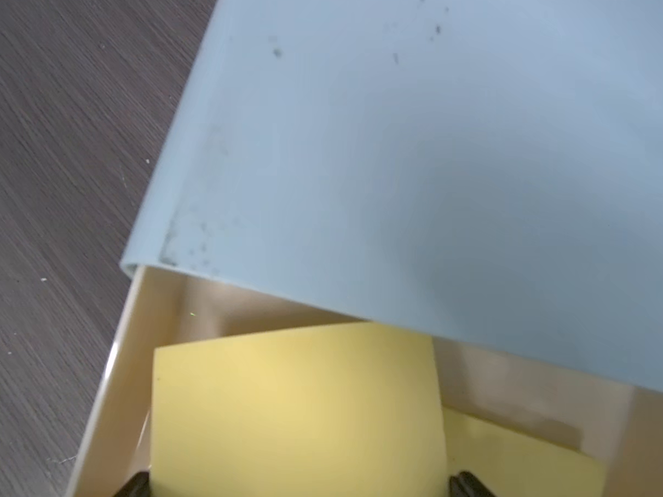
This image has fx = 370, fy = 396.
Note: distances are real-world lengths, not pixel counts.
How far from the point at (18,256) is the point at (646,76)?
about 32 centimetres
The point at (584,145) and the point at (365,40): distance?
about 6 centimetres
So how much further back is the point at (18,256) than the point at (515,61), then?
about 12 centimetres
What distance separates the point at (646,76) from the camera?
about 11 centimetres
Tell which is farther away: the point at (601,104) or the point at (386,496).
the point at (601,104)
